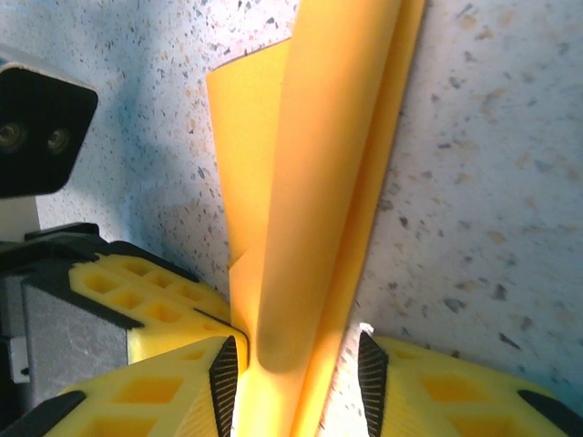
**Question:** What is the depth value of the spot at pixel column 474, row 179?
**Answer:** 7 centimeters.

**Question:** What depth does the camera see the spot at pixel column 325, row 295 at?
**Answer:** 10 centimeters.

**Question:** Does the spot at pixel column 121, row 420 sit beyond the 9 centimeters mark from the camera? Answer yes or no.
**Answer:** No.

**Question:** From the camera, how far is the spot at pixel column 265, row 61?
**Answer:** 10 centimeters.

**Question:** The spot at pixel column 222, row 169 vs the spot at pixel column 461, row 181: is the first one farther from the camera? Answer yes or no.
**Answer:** Yes.

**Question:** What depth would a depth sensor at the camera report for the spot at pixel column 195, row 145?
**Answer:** 13 centimeters.

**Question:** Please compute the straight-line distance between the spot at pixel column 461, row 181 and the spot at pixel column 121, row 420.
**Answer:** 8 centimeters.

